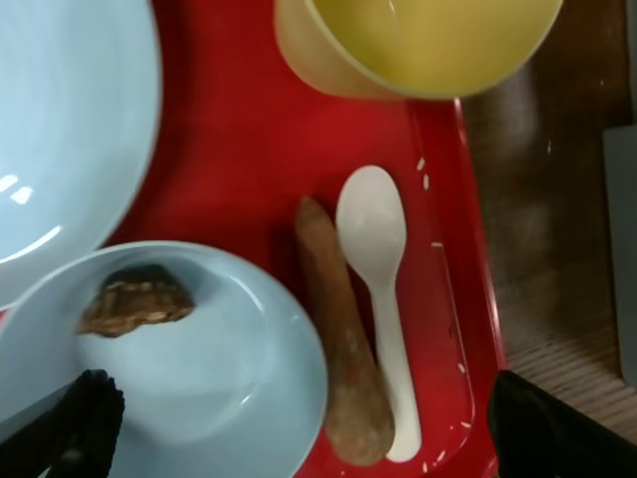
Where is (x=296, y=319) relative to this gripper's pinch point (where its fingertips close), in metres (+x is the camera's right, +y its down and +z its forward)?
(-0.006, 0.000, 0.089)

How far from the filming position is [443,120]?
0.196 meters

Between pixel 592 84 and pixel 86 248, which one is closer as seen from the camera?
pixel 86 248

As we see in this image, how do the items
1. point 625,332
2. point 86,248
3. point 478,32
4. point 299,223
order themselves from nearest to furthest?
point 478,32, point 86,248, point 299,223, point 625,332

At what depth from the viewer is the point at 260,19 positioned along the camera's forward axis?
0.588 ft

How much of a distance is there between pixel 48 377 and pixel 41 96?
11.2cm

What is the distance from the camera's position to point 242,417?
20.3 cm

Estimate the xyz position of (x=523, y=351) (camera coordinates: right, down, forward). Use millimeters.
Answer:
(118, 64, 250)

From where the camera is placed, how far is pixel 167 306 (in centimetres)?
16.4

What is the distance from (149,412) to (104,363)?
1.27 inches

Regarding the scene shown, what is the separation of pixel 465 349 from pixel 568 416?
171mm

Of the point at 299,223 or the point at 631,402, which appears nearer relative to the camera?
the point at 299,223

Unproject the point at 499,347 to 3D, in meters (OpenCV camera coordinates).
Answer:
(0.093, 0.055, 0.223)

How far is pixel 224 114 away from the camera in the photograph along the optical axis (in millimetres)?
183

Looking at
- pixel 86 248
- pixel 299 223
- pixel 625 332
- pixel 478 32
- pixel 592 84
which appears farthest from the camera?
pixel 625 332

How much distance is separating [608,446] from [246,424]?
0.165 meters

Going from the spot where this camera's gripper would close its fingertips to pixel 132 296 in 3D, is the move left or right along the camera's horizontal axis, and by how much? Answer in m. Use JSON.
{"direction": "left", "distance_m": 0.068}

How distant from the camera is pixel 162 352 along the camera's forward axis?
198mm

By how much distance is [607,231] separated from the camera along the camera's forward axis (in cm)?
24.7

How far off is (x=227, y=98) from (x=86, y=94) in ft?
0.179

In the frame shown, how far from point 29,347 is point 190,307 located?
0.194 feet

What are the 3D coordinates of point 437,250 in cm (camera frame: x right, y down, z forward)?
(6.0, 0.6, 22.0)

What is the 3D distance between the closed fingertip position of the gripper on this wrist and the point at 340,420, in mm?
108

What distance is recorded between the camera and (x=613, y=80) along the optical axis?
8.93 inches

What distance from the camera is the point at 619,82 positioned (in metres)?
0.228

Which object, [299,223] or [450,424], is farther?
[450,424]

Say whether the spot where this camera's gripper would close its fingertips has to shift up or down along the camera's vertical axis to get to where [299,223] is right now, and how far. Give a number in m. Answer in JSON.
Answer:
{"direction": "up", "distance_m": 0.041}
